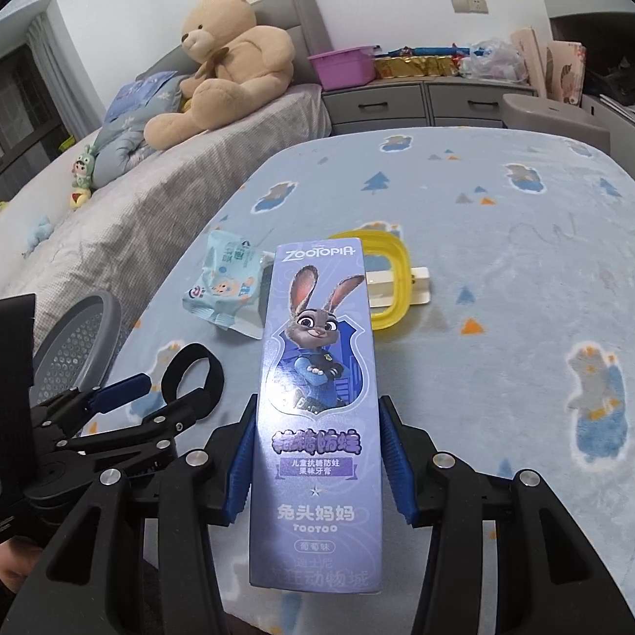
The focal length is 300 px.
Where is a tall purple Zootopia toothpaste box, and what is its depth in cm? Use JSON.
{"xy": [316, 514], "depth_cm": 8.0}
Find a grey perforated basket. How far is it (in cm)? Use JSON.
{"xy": [77, 351], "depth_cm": 40.5}
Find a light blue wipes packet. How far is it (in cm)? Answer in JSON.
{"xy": [229, 281], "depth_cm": 24.4}
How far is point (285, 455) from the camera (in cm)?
9.0
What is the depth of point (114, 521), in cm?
4.6
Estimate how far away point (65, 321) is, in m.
0.374
